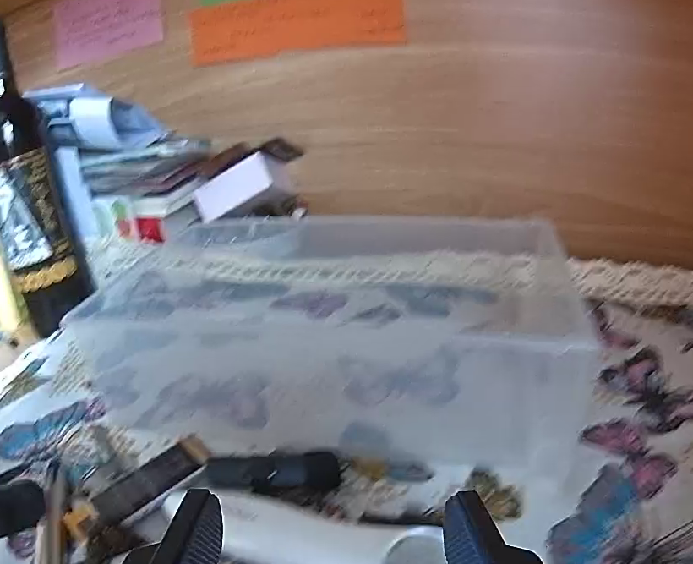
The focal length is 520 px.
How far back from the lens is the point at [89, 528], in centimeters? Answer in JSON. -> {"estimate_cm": 19.1}
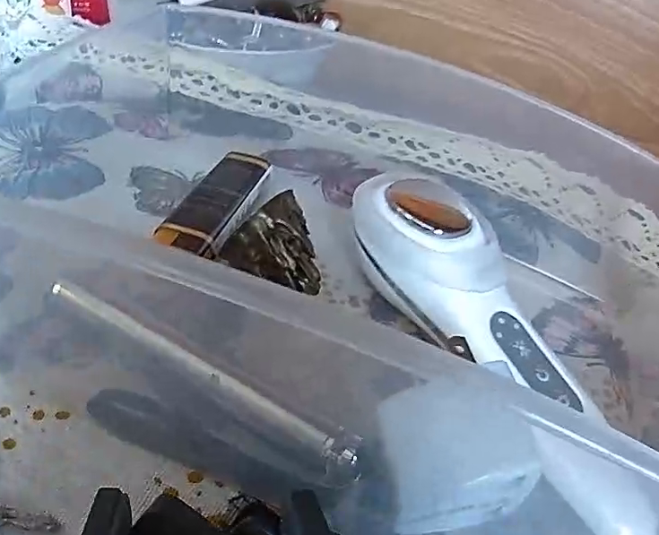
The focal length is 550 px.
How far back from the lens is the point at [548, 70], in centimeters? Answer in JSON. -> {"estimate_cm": 31.8}
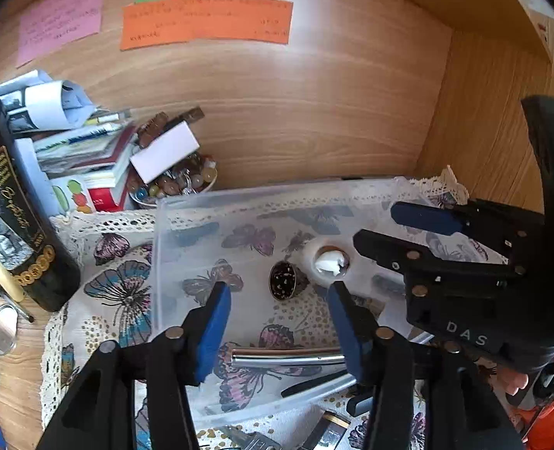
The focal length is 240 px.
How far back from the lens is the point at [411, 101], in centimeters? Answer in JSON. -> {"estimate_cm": 33.3}
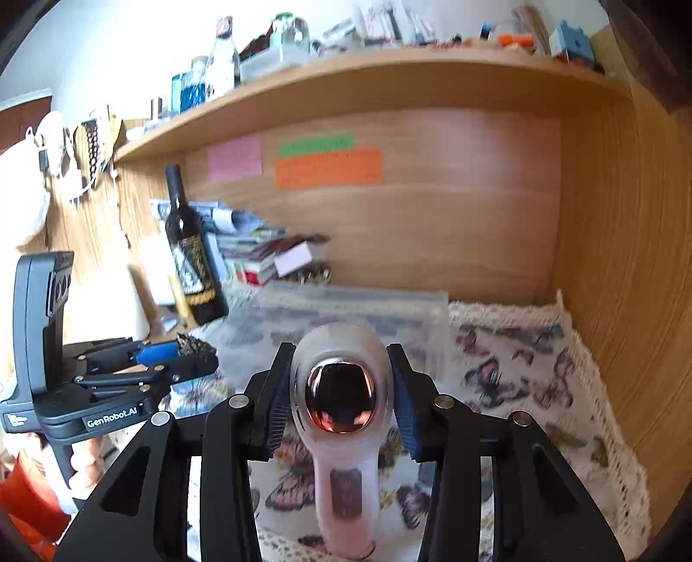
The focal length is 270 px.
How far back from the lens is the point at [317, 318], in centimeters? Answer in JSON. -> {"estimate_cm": 42.8}
